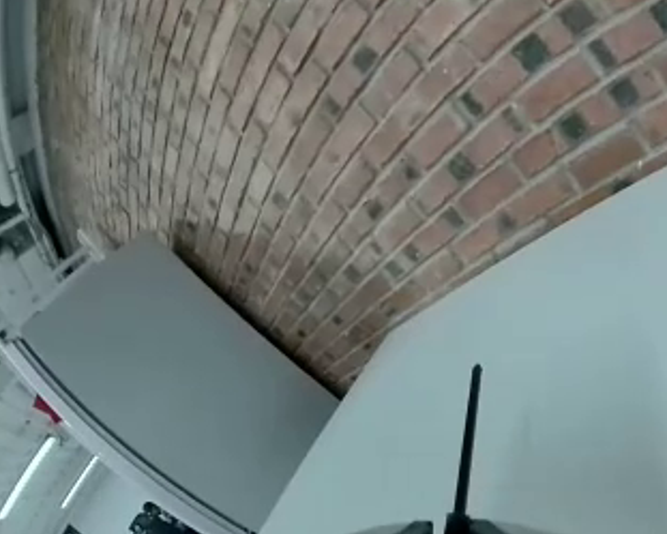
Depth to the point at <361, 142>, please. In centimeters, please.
Looks like 61.3 centimeters.
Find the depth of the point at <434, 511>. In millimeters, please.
Estimated at 201 millimeters.
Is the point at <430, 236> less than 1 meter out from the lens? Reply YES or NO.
YES
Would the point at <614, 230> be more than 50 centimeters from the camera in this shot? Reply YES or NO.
NO
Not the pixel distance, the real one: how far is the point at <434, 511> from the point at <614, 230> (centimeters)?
I'd say 37.6 centimeters.
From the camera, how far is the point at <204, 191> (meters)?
Somewhere near 0.962 meters.
